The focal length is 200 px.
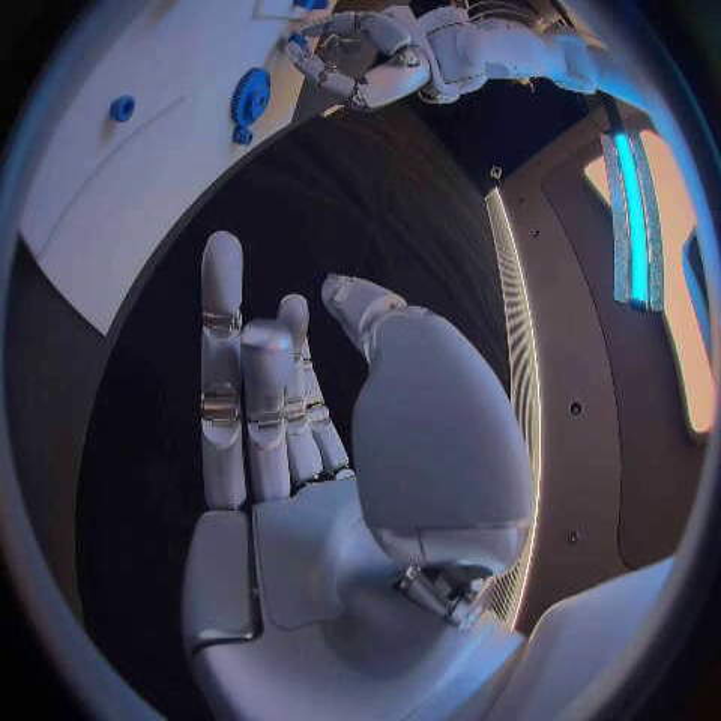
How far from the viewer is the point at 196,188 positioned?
15.4cm

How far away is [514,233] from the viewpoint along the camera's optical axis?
1.826 metres

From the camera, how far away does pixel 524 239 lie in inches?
65.76

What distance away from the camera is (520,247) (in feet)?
5.691

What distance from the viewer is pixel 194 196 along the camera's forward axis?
159mm

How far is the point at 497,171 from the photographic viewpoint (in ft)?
6.358

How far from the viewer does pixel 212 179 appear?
0.573ft

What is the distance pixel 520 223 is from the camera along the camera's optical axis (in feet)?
5.659

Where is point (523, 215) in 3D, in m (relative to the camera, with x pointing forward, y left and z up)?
(1.674, -1.981, 1.361)

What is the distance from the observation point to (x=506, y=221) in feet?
6.369
